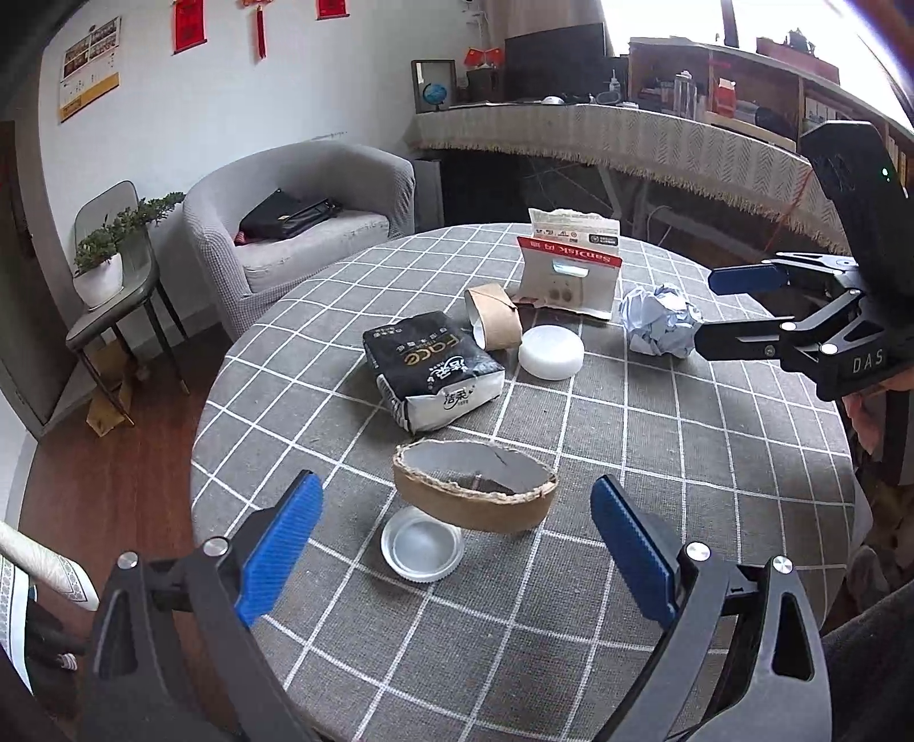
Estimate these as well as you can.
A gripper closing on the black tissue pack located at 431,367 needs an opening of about 2 inches.
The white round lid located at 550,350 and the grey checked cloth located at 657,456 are 3 inches apart.
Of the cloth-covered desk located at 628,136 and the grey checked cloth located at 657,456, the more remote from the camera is the cloth-covered desk.
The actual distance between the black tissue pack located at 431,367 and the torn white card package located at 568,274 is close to 6 inches.
